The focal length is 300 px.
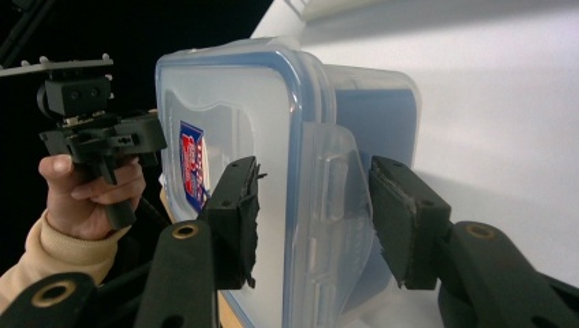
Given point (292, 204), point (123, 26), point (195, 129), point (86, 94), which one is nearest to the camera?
point (292, 204)

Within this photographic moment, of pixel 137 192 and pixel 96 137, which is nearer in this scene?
pixel 96 137

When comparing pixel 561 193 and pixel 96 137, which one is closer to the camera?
pixel 561 193

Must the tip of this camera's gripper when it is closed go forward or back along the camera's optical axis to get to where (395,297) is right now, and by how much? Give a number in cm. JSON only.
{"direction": "forward", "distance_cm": 4.3}

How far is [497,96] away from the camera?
0.542 feet

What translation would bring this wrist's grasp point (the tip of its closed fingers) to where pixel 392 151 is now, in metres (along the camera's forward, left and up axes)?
(0.017, -0.036, 0.012)

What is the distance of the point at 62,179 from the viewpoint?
0.823ft

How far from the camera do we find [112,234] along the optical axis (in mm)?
317

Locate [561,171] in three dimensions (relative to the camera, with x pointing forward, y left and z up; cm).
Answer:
(13.1, -12.1, -0.3)

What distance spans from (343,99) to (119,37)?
3.769ft

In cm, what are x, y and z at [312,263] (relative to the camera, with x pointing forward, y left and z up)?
(9.6, -0.7, -3.2)

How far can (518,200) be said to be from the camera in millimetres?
137

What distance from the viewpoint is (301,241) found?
3.67 inches

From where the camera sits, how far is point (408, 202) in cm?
7.5

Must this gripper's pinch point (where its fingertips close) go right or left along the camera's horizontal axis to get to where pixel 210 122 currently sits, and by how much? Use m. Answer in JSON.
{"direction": "left", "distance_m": 0.058}

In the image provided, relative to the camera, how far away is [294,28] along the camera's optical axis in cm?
39.9

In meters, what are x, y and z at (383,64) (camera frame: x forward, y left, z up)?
(0.245, -0.078, 0.082)

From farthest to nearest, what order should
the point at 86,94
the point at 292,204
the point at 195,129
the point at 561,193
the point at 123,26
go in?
the point at 123,26
the point at 86,94
the point at 195,129
the point at 561,193
the point at 292,204

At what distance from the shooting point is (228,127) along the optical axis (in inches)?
6.60

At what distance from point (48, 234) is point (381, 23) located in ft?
1.25

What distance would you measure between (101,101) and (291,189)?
0.909ft

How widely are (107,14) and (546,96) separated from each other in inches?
46.60

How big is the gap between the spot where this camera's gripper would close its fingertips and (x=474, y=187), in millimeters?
97

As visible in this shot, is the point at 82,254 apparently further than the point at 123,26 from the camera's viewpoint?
No

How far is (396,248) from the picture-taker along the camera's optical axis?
3.18 inches

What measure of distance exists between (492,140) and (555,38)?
6.3 centimetres

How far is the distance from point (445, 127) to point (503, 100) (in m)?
0.03
